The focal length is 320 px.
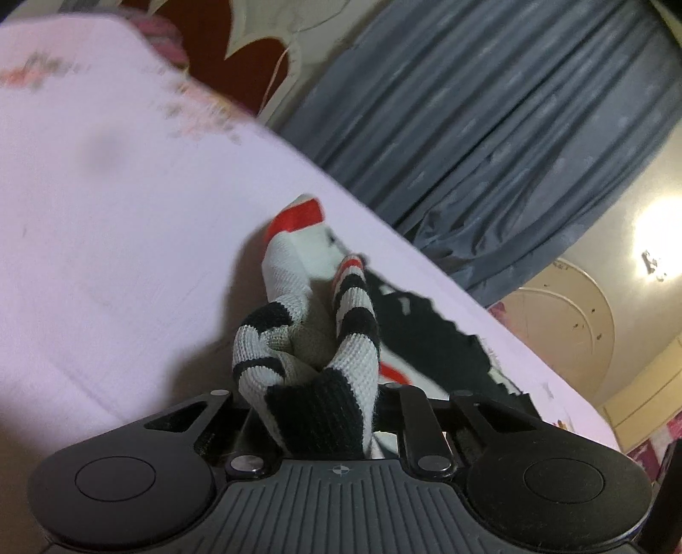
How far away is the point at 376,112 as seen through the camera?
1.23 meters

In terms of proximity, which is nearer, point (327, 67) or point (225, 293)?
point (225, 293)

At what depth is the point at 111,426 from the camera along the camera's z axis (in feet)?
0.30

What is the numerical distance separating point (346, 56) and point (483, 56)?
2.029ft

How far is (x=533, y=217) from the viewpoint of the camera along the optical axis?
1.25m

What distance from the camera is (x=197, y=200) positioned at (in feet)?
0.70

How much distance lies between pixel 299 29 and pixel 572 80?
4.399 ft

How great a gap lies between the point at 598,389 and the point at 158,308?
284.4 cm

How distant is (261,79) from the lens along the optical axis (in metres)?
1.20

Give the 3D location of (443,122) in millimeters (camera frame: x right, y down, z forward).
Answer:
(452, -778, 1222)

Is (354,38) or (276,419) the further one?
(354,38)

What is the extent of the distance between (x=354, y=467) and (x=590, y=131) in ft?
5.80

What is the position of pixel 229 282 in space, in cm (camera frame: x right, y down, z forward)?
(-6.8, -0.8, 18.2)

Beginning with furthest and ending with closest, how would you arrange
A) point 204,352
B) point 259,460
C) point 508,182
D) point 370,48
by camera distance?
1. point 508,182
2. point 370,48
3. point 204,352
4. point 259,460

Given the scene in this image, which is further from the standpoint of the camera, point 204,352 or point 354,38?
point 354,38

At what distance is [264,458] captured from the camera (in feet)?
0.20

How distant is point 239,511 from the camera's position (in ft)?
0.15

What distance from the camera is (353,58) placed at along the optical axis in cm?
111.4

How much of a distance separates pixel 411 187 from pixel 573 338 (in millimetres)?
1465

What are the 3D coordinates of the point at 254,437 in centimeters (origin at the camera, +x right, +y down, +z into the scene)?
(-2.1, 3.4, 6.9)

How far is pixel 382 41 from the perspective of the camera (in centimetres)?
106.3

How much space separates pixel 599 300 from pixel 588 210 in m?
0.70

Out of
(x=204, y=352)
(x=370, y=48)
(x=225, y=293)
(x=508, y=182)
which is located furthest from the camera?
(x=508, y=182)
